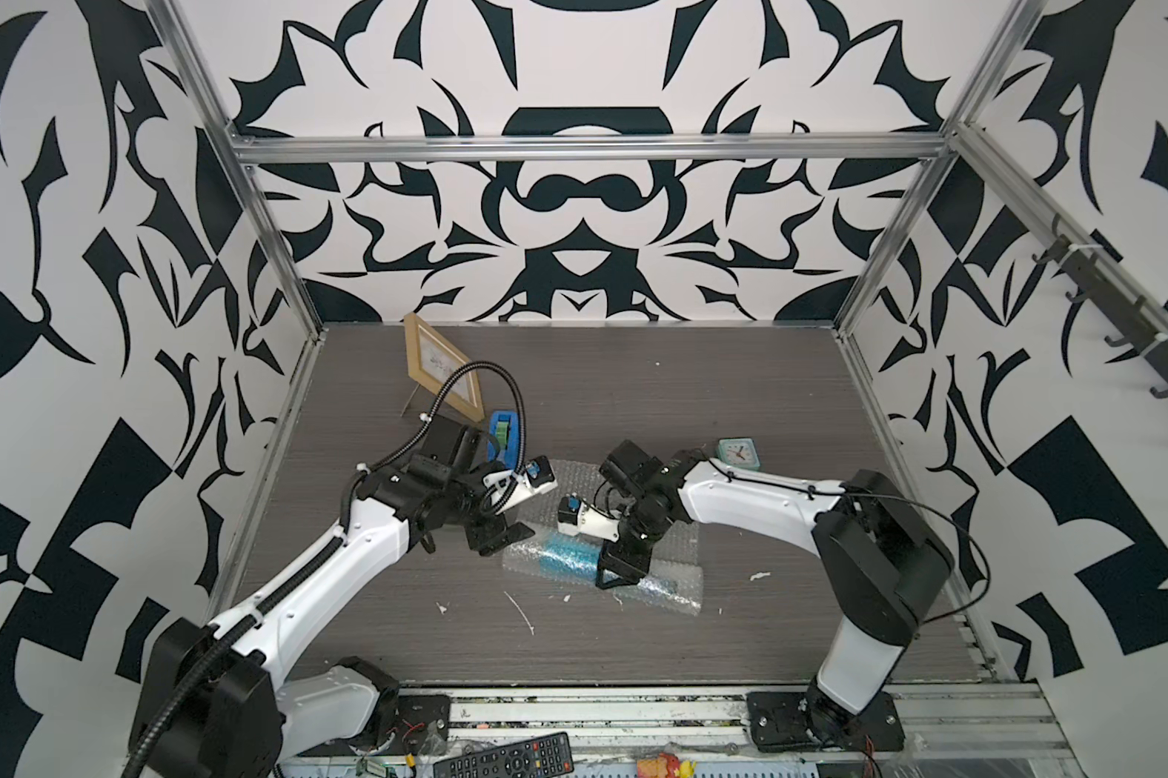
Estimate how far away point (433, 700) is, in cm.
76.8
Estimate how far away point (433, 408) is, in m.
0.651
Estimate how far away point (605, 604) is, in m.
0.862
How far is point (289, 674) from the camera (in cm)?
45.5
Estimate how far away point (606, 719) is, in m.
0.770
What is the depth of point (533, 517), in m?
0.938
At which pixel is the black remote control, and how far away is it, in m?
(522, 761), 0.717 m
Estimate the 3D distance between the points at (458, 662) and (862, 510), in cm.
58.8
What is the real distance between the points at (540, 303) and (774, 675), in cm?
80.6
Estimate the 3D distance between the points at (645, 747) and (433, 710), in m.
0.288
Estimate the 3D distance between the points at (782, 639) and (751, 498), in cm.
38.8
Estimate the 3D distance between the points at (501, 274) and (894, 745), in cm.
99.6
